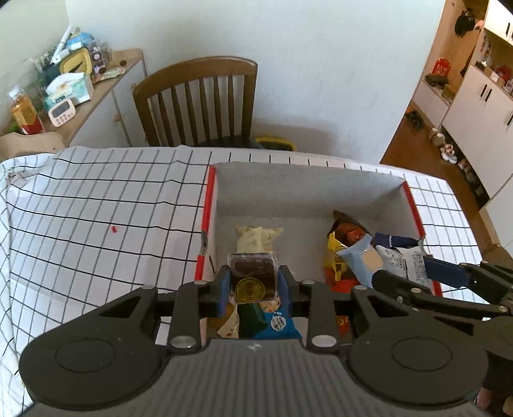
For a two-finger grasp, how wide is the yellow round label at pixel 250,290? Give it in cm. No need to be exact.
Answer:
2
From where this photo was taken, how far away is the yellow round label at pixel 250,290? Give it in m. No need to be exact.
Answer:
0.14
